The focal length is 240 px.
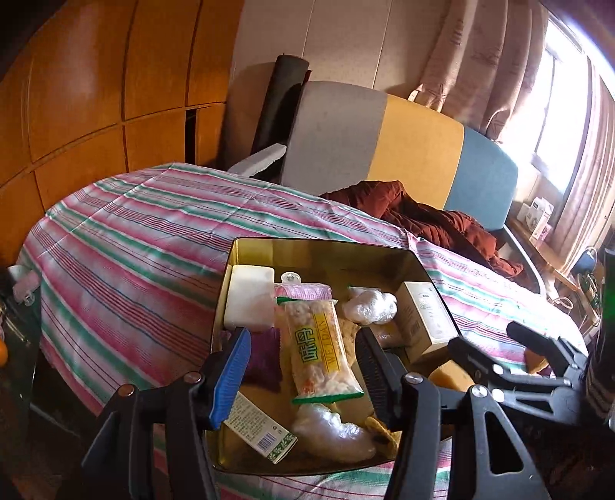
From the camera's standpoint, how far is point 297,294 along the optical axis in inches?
10.22

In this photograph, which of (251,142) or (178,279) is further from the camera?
(251,142)

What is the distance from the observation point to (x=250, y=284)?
0.947 ft

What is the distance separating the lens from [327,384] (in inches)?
6.89

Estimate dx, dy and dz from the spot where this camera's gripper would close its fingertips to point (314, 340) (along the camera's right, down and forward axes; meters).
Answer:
(0.011, 0.028, 0.067)

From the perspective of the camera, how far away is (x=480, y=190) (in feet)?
2.641

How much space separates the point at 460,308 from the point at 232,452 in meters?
0.400

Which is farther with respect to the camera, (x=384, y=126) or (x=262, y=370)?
(x=384, y=126)

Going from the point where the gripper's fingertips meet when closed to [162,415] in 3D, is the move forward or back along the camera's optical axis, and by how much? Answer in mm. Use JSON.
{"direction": "back", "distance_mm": 75}

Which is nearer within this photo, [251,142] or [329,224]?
[329,224]

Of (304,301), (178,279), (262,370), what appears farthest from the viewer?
(178,279)

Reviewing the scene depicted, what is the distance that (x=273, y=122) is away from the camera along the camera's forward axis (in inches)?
37.99

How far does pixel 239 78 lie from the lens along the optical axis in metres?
0.990

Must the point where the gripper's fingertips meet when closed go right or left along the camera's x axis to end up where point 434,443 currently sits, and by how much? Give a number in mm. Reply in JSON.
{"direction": "right", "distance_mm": 36}

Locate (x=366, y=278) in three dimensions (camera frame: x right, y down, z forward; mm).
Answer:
(101, 15, 359)

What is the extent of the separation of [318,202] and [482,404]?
0.513 m

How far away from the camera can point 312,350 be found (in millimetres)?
192

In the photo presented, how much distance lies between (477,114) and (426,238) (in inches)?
33.88

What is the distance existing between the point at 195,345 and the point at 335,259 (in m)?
0.226

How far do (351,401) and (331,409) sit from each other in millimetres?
44

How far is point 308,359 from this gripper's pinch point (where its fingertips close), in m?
0.070

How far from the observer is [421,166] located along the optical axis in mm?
843

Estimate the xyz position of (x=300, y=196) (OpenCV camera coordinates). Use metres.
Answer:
(-0.005, -0.168, 0.533)

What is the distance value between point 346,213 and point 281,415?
1.385 feet

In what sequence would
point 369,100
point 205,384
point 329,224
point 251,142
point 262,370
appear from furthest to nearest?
1. point 251,142
2. point 369,100
3. point 329,224
4. point 262,370
5. point 205,384

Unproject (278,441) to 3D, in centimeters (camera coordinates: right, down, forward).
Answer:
(-1.8, 13.4, 14.7)

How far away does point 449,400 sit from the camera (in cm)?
6.2
